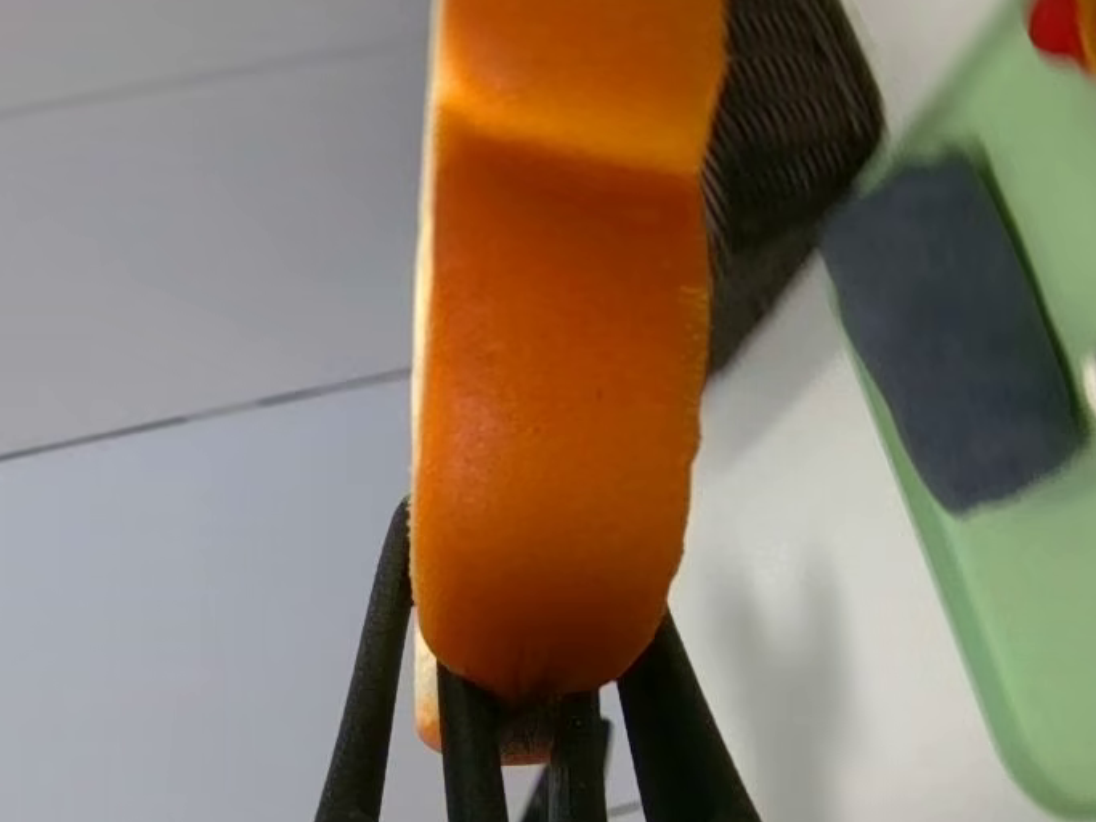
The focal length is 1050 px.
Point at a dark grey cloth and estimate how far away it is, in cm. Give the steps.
Pixel: (944, 321)
Edges: (884, 182), (1018, 491)
Span in pixels = √((1018 - 884)² + (491 - 182)²) = 337 px
Actual span ≈ 12.3 cm
Depth = focal length × actual span / span in pixels = 1050 × 12.3 / 337 = 38.3 cm
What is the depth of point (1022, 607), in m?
0.407
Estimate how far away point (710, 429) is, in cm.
66.7
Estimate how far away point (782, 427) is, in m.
0.572
